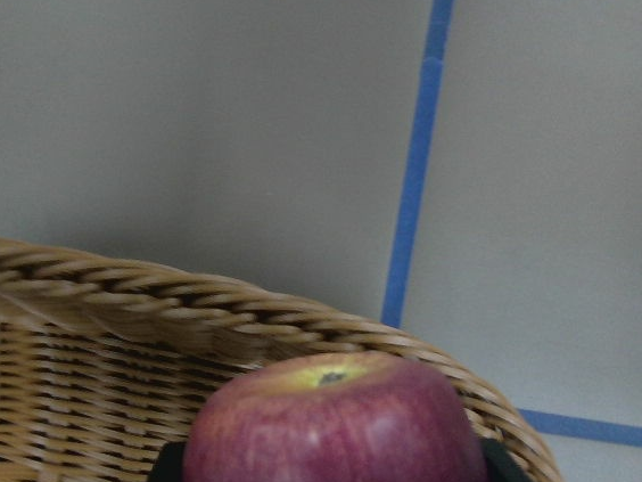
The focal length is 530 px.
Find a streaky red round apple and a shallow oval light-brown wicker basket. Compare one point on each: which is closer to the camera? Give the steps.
Streaky red round apple: pixel (335, 449), depth ≈ 13.0 cm
Shallow oval light-brown wicker basket: pixel (48, 337), depth ≈ 21.9 cm
Depths: 13.0 < 21.9
Closer to the camera: streaky red round apple
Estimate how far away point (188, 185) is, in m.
0.24
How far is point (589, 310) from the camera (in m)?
0.26
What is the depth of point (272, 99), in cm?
24.6
